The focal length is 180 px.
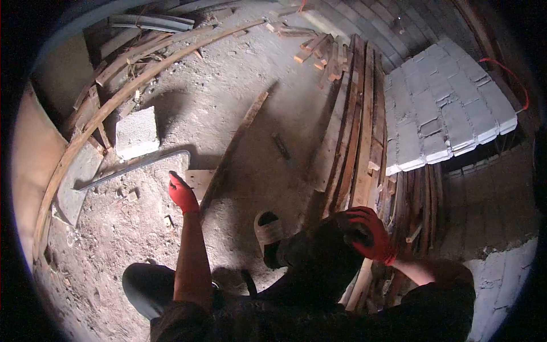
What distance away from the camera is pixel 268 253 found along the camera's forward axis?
693 mm

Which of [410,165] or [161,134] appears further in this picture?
[410,165]

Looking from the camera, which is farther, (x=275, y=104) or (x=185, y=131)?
(x=275, y=104)

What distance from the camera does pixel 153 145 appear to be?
56.4 cm

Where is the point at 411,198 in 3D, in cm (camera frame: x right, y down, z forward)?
(110.0, 22.1, 113.3)

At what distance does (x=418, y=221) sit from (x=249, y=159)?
1238mm

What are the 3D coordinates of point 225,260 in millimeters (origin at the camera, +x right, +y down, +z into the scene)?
(-222, 369, 632)

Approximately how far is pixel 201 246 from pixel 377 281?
121.4 centimetres

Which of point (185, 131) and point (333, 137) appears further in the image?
point (333, 137)

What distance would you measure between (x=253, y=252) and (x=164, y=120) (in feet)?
2.33

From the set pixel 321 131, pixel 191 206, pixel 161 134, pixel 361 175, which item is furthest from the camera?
pixel 321 131

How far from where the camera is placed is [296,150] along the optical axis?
34.47 inches

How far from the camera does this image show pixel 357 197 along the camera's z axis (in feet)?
2.66

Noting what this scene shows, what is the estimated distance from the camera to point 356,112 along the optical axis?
1.09 metres

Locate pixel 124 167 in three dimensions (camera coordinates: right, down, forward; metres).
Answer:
(-0.629, -0.018, 0.503)

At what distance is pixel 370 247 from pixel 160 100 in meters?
0.96

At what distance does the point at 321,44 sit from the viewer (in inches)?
48.78

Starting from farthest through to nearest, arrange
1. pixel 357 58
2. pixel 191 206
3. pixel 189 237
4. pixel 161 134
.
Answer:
pixel 357 58 → pixel 161 134 → pixel 191 206 → pixel 189 237

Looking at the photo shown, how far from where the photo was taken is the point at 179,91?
70.0 cm

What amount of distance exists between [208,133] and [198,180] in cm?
23.3

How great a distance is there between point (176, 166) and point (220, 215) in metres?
0.27

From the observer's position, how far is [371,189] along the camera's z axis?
1.04 meters

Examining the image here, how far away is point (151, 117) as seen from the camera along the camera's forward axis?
53.4 cm
